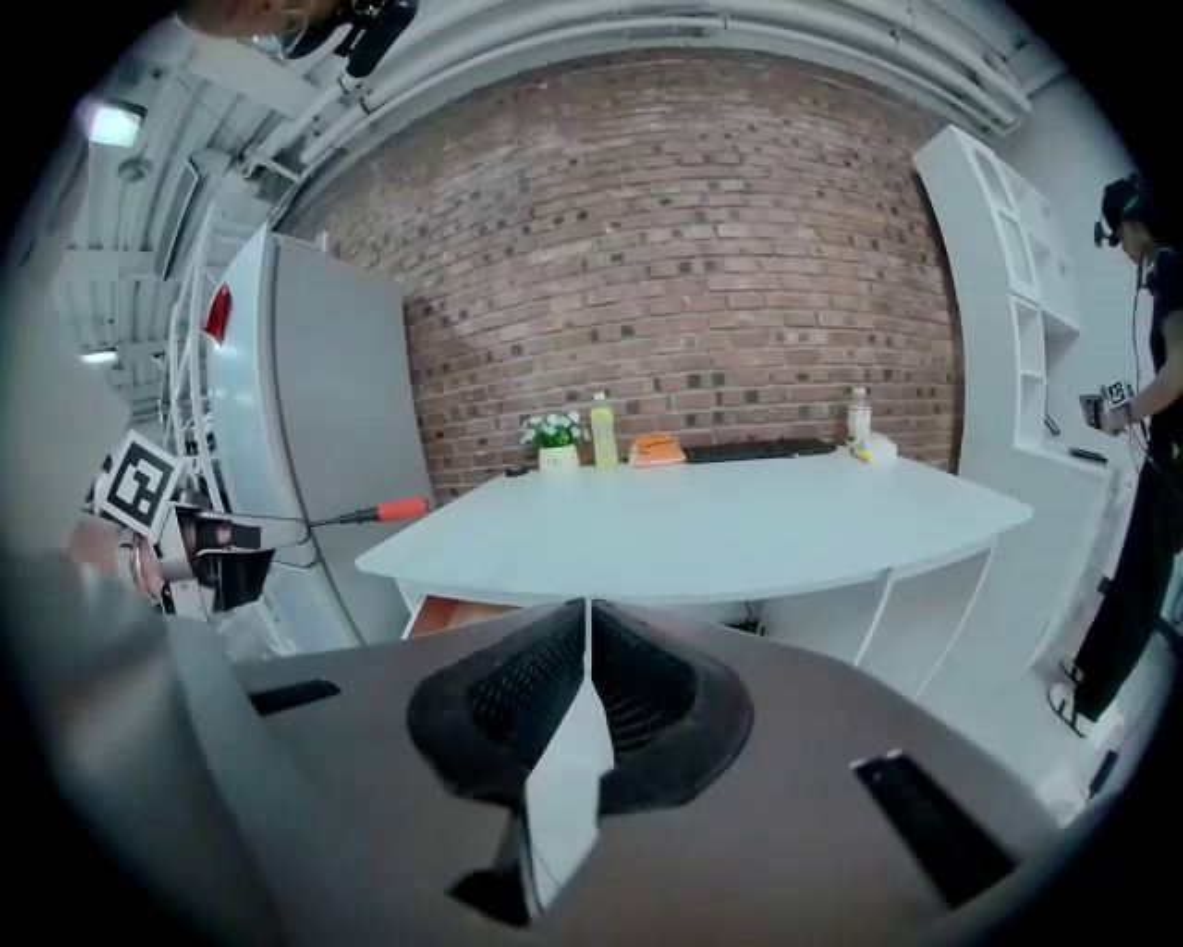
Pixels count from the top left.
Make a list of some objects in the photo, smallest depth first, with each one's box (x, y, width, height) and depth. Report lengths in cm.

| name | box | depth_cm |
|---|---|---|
| black keyboard | [682, 438, 153, 26] | 70.3 |
| orange cloth | [628, 435, 58, 33] | 77.2 |
| green bottle | [590, 392, 27, 78] | 78.4 |
| white flower pot | [538, 444, 42, 30] | 82.9 |

